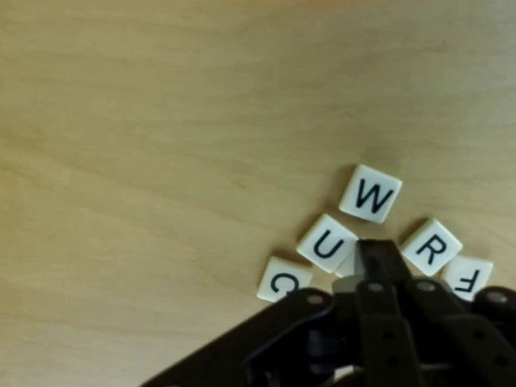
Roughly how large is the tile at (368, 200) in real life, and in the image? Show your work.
Actual span ≈ 1.9 cm
Endpoints: (361, 218), (380, 171)
Span in the image = √((380 - 361)² + (218 - 171)²) = 51 px
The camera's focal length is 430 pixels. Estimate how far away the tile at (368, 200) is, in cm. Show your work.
Distance = focal length · actual span / span in the image = 430 · 1.9 / 51 = 16.0 cm
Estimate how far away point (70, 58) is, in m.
0.141
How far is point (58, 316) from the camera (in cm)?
17.7
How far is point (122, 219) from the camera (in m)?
0.163
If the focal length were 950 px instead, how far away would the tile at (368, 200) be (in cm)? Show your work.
Distance = focal length · actual span / span in the image = 950 · 1.9 / 51 = 35.4 cm
